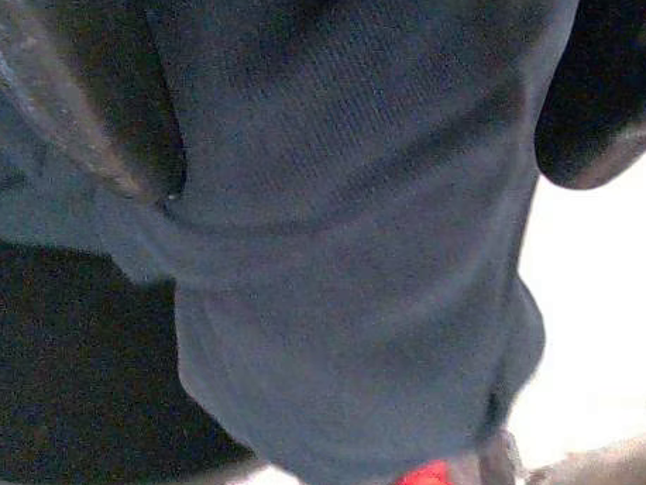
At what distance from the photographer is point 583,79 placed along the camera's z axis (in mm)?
85

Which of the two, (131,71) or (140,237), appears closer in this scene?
(131,71)

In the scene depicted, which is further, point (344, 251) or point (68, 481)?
point (68, 481)

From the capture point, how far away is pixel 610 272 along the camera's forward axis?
98.4cm

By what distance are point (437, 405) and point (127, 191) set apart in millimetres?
93

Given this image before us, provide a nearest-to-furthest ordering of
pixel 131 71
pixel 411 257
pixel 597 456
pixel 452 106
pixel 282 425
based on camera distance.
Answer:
pixel 131 71 → pixel 452 106 → pixel 411 257 → pixel 282 425 → pixel 597 456

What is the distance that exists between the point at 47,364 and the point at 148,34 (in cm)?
24.4

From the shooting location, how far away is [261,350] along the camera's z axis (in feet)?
0.450

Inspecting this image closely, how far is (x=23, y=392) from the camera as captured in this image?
10.44 inches

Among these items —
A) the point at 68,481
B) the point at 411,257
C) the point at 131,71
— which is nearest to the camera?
the point at 131,71

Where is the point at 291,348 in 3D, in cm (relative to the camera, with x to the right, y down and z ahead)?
(-0.7, 2.5, 13.3)

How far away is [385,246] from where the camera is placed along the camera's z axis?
11.0 cm

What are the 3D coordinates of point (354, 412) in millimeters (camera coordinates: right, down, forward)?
(8, 42, 140)

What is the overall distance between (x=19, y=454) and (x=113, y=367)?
0.173ft

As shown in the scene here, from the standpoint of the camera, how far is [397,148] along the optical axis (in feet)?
0.307

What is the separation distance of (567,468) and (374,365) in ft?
4.532

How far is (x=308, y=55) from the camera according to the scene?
3.39 inches

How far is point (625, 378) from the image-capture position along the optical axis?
1.130 meters

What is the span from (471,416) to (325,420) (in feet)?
0.124

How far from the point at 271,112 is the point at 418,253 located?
0.043m

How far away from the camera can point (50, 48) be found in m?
0.060

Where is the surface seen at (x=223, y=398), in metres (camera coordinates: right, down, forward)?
(-0.028, 0.044, 0.161)

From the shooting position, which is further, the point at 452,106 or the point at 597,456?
the point at 597,456
